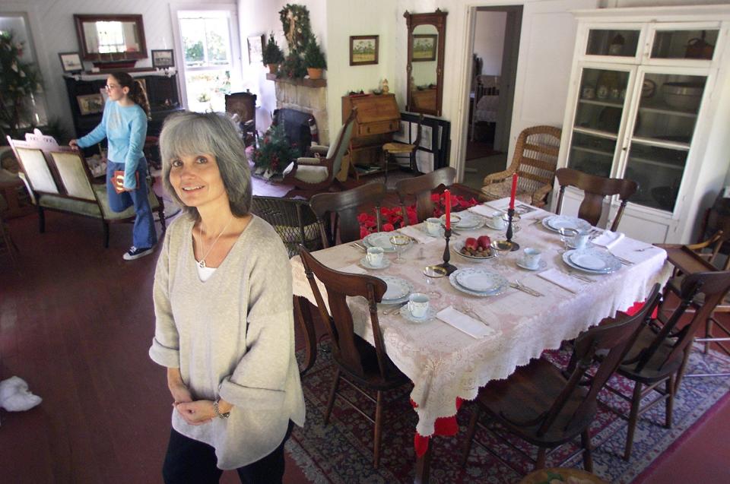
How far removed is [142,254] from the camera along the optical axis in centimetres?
418

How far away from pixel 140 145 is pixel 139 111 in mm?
249

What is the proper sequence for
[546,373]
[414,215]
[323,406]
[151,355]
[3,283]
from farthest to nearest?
[3,283], [414,215], [323,406], [546,373], [151,355]

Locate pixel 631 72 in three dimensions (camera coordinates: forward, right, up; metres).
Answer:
(3.45, 1.89, 1.20)

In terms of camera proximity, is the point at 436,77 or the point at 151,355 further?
the point at 436,77

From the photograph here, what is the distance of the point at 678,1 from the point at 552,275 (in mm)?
2678

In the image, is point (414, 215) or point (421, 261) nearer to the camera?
point (421, 261)

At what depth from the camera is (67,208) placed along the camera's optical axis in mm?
4434

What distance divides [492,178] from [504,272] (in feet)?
8.28

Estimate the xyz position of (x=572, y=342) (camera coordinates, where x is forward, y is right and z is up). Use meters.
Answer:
(2.77, 1.18, -0.57)

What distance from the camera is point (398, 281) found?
2.07 meters

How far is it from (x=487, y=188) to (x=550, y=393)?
9.47ft

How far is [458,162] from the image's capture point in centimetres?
589

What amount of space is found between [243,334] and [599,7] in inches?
162

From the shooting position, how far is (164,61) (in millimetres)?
7031

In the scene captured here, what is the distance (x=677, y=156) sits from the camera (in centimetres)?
343

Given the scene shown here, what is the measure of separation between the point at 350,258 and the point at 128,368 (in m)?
1.52

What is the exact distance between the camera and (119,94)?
3.47 m

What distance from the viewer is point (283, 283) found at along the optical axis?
4.11ft

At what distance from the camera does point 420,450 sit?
5.90 feet

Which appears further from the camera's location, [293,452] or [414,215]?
[414,215]

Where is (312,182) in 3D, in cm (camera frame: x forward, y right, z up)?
(509, -55, 62)

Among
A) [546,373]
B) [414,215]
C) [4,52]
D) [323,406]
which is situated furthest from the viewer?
[4,52]
